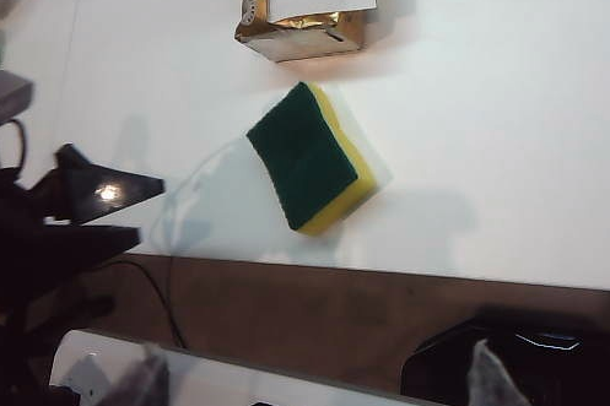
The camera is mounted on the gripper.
Would packing the sponge located at (308,158) away shrink the tally of items right of the gripper in the camera's view?
[1] yes
[2] no
2

Measuring the gap starting at the sponge located at (308,158) and ending at the gripper, which direction would the ruler point, from the camera's view, left or right?
[1] right
[2] left
1

